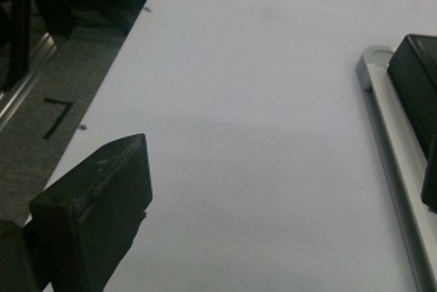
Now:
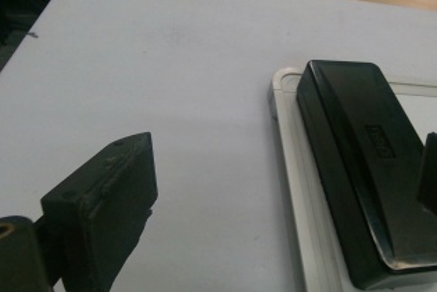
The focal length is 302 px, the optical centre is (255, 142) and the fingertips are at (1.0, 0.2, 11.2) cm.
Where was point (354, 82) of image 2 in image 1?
out of view
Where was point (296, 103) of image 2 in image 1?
[387, 76]
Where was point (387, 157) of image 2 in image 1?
out of view
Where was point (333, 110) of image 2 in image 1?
[436, 76]
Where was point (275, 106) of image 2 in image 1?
[369, 77]
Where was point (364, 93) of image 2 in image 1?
out of view
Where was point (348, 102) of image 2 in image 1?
out of view
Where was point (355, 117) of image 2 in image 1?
out of view
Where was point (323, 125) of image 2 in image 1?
[426, 90]
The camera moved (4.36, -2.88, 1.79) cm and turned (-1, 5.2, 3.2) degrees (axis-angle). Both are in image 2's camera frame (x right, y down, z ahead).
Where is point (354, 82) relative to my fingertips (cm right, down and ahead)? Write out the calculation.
In image 1: out of view, so can't triangulate
Estimated depth ≈ 17.8 cm
Right of the camera = (x - centre x) * depth / focal length = (354 - 255) * 17.8 / 302 = 5.8 cm
Down from the camera = (y - centre y) * depth / focal length = (82 - 142) * 17.8 / 302 = -3.5 cm
From the fingertips = (right, down, depth) - fingertips = (5.8, -3.5, 17.8) - (1.0, 0.2, 11.2) = (4.8, -3.7, 6.6) cm
Between the fingers? no
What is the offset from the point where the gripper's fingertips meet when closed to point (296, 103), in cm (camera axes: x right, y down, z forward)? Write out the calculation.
In image 1: (387, 76)
Lens distortion: small
Without the rotation = (387, 76) rotated by (1, -5.2, -3.2) degrees = (352, 66)
Disparity in x = 352 - 296 = 56 px
Pixels from centre = 352 - 255 = 97 px
Depth = (focal length * move right - pixels from centre * move ahead) / disparity = (302 * 4.36 - 97 * 1.79) / 56 = (1316.72 - 173.63) / 56 = 1143.09 / 56 = 20.4 cm
Right of the camera = (x - centre x) * depth / focal length = (296 - 255) * 20.4 / 302 = 2.8 cm
Down from the camera = (y - centre y) * depth / focal length = (103 - 142) * 20.4 / 302 = -2.6 cm
From the fingertips = (right, down, depth) - fingertips = (2.8, -2.6, 20.4) - (1.0, 0.2, 11.2) = (1.8, -2.8, 9.2) cm
Between the fingers? no
